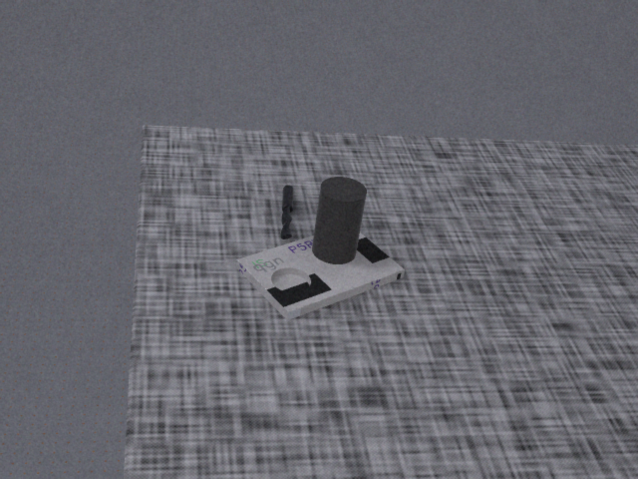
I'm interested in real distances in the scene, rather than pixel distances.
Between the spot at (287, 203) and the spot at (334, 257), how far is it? around 10 cm
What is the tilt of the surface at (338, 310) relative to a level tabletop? around 0 deg
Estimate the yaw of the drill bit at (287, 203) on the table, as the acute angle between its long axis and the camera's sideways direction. around 89 deg
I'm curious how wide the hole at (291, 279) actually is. around 3 cm
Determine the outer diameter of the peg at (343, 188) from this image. around 4 cm
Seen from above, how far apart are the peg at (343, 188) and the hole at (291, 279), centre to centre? around 6 cm
